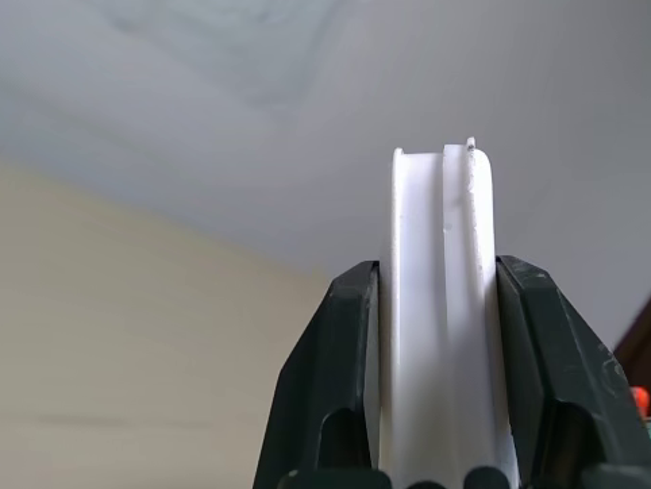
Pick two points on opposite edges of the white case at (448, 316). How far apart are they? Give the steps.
Real size ≈ 2.1 cm
Edge pixels: (388, 322), (496, 313)
Apparent size = √((496 − 388)² + (322 − 313)²) = 108 px
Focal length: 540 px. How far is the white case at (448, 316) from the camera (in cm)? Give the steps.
Distance from the camera = focal length × real size ÷ apparent size = 540 × 2.1 ÷ 108 = 10.5 cm
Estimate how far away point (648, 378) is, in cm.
223.5
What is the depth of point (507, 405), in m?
0.098
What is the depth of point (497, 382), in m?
0.099
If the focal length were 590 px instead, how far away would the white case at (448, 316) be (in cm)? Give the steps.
Distance from the camera = focal length × real size ÷ apparent size = 590 × 2.1 ÷ 108 = 11.5 cm
